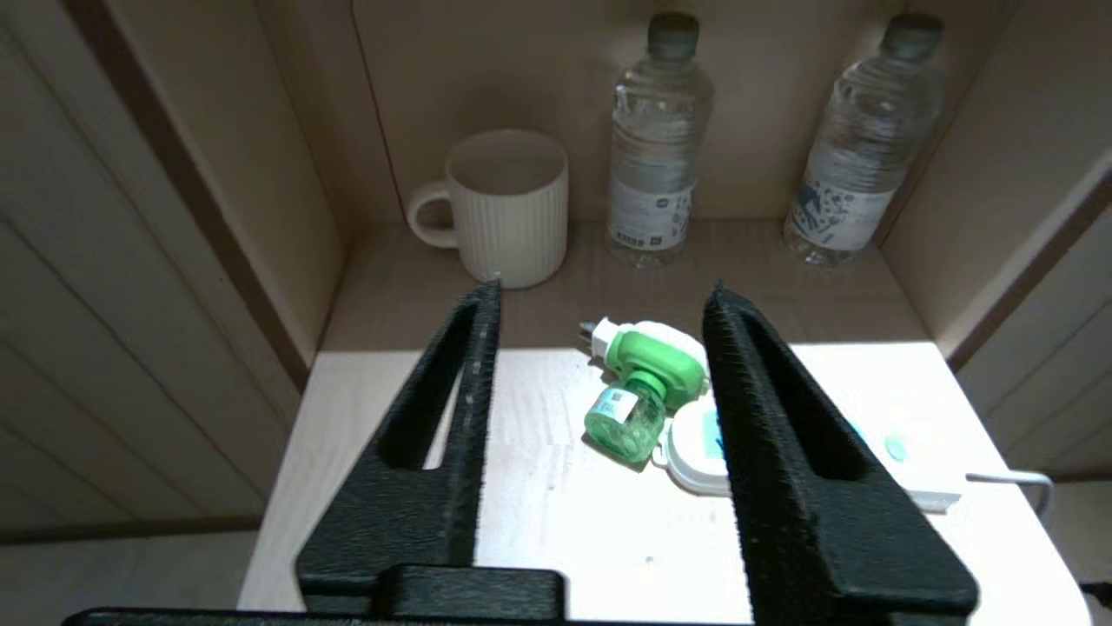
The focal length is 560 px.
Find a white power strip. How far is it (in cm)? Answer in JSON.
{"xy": [923, 473], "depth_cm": 32.0}
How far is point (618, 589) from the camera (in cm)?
31.0
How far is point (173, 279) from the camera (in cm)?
59.8
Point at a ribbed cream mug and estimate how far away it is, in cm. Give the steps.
Pixel: (508, 204)
Edge pixels: (407, 209), (567, 209)
Size in the image = 567 - 407 = 160 px
Actual size ≈ 12.0 cm
Depth = focal length × actual size / size in the image = 560 × 12.0 / 160 = 42.0 cm
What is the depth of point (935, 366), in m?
0.405
